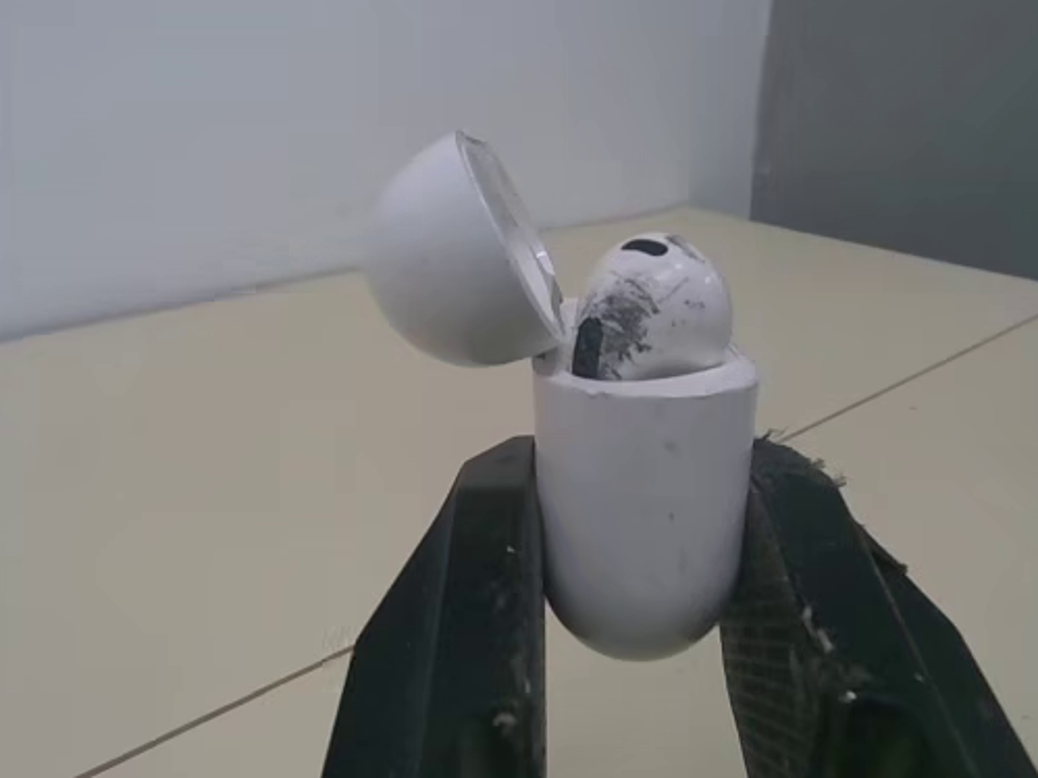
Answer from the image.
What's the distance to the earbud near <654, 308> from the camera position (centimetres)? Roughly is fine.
Around 7 centimetres.
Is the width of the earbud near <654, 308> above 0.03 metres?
Nope.
